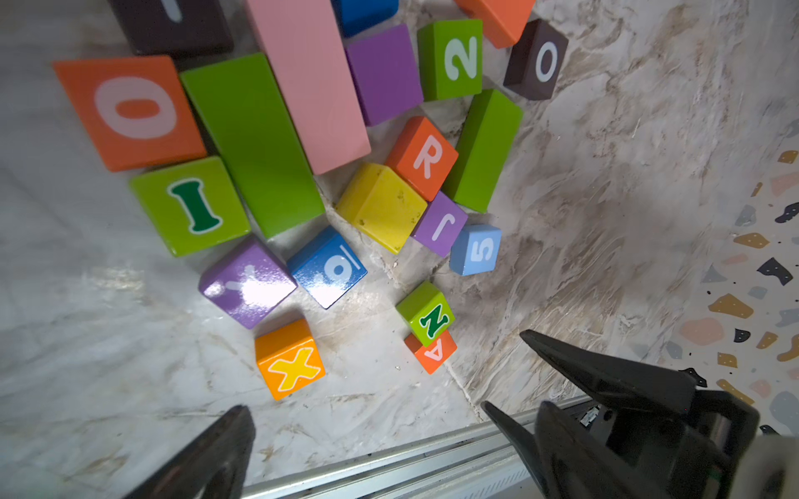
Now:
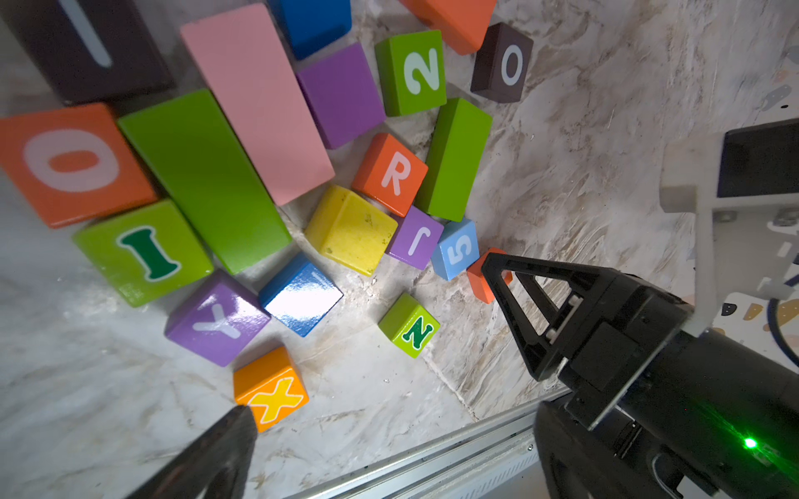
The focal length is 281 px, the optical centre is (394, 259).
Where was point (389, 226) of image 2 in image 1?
[419, 206]
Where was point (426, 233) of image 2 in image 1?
[450, 221]
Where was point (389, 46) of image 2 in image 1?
[432, 30]
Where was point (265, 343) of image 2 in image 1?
[287, 313]
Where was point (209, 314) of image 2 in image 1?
[241, 275]
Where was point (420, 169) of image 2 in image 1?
[450, 155]
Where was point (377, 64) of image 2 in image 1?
[418, 49]
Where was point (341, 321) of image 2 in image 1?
[360, 300]
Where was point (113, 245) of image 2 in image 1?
[164, 193]
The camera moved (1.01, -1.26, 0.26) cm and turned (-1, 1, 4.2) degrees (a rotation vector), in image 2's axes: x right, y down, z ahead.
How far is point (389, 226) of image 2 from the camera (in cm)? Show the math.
Match in image 1: (419, 206)
Lens distortion: small
Corrected for the turn = (419, 206) rotated by (1, -1, -4.2) degrees = (410, 199)
Shift in y = 199 - 226 = -27 px
Pixels from centre = 199 - 259 = -60 px
Depth = (focal length * move down - pixels from centre * move ahead) / shift = (281 * (-1.26) - (-60) * 0.26) / (-27) = (-354.06 - (-15.6)) / (-27) = -338.46 / (-27) = 12.5 cm
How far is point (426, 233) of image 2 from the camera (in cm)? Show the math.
Match in image 1: (450, 221)
Lens distortion: small
Corrected for the turn = (450, 221) rotated by (1, -1, -4.2) degrees = (442, 212)
Shift in y = 212 - 233 = -21 px
Pixels from centre = 212 - 259 = -47 px
Depth = (focal length * move down - pixels from centre * move ahead) / shift = (281 * (-1.26) - (-47) * 0.26) / (-21) = (-354.06 - (-12.22)) / (-21) = -341.84 / (-21) = 16.3 cm
